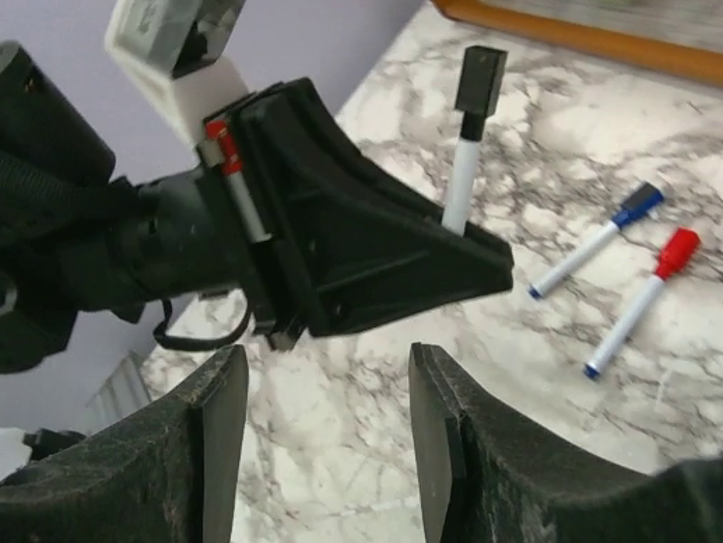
How much further from the camera does the spot at pixel 42,410 appear to be than the spot at pixel 473,219?

approx. 10.2 inches

In this picture, how far from the camera is the spot at pixel 329,484?

approx. 17.7 inches

What's the depth of the spot at pixel 278,6 in this frame?

approx. 28.8 inches

